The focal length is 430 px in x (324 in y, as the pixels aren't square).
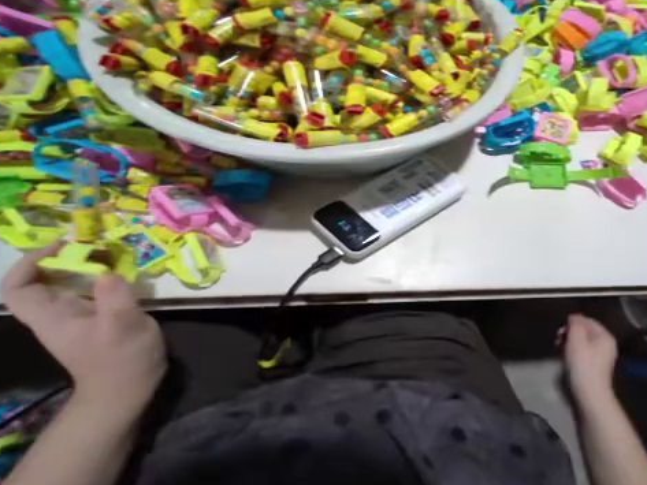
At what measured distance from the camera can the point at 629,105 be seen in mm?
401

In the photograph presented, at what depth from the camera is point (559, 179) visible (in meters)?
0.405

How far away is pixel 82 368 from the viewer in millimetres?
310

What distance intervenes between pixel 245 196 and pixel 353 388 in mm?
251

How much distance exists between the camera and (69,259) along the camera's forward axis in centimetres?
29.1

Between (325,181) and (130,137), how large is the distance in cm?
19.3

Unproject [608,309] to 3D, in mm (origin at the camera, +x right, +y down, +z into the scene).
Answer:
(650, 216, 907)

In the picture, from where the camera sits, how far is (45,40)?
37.0cm

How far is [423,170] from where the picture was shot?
39.8 centimetres

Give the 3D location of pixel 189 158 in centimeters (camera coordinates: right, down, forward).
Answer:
(-12.1, -10.7, 42.7)

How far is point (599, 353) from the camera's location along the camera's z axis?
0.434 m

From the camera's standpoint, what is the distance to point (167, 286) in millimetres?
419

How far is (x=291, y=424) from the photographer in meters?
0.399

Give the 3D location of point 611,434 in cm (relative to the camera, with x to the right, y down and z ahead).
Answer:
(26.3, 23.5, 38.4)

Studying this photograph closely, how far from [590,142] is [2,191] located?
1.861 feet
